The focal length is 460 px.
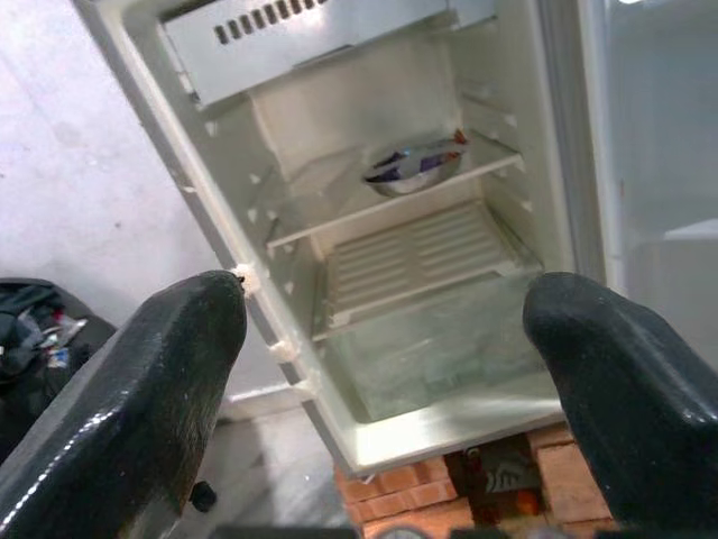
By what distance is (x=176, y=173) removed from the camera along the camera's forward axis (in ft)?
1.71

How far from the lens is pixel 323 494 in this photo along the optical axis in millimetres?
1029

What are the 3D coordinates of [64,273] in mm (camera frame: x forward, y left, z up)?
(1102, 711, -14)

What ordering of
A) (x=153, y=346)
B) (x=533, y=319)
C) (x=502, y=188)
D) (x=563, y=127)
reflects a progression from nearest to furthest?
(x=153, y=346), (x=533, y=319), (x=563, y=127), (x=502, y=188)

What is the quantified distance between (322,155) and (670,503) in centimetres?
85.1

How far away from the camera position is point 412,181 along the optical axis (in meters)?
0.62

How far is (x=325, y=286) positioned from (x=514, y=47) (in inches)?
19.51

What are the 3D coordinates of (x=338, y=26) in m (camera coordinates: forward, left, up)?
(0.539, 0.028, 0.282)

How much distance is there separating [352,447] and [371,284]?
11.03 inches

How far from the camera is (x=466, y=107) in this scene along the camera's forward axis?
80.4 cm

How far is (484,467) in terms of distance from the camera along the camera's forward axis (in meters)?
0.95

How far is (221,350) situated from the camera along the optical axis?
90mm

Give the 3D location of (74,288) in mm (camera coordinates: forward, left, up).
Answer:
(1121, 699, -50)

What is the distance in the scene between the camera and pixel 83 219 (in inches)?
40.68

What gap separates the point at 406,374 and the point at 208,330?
0.76m

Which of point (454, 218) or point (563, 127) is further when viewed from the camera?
point (454, 218)

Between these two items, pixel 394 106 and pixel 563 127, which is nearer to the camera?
pixel 563 127

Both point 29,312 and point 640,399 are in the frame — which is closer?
point 640,399

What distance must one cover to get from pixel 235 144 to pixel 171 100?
16.0cm

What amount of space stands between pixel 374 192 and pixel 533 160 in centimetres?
21.9

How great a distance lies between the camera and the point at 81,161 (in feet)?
3.17

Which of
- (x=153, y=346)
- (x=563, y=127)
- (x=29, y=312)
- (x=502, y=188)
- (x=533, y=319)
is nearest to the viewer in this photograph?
(x=153, y=346)

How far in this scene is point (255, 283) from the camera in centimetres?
60.0
